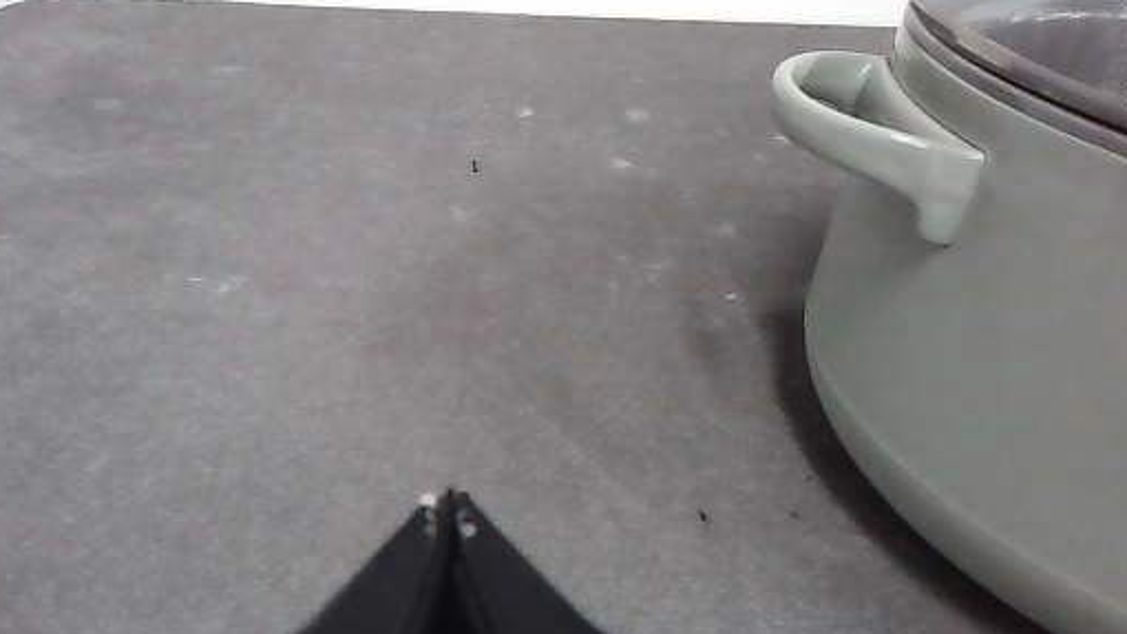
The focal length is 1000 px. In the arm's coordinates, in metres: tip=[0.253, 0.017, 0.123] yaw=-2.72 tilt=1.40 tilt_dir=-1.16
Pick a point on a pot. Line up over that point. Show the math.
Pot: pixel (997, 303)
Going straight down, the gripper lands: below the image
Error right in the image ≈ 0.129 m
Error up in the image ≈ 0.105 m
Image right, in the arm's axes = (cos(yaw), sin(yaw)) = (cos(-2.72), sin(-2.72)) = (-0.912, -0.409)
Image up, in the arm's axes = (-sin(yaw), cos(yaw)) = (0.409, -0.912)
Move = error right · image right + error up · image up = 0.129 · (-0.912, -0.409) + 0.105 · (0.409, -0.912) = (-0.075, -0.149) m
Goal = tip + move = (0.253, 0.017) + (-0.075, -0.149) = (0.178, -0.132) m
Length of the move = √((-0.075)² + (-0.149)²) = 0.167 m
Lined up before the move (within 0.02 m)? 0.167 ≥ 0.02, so no
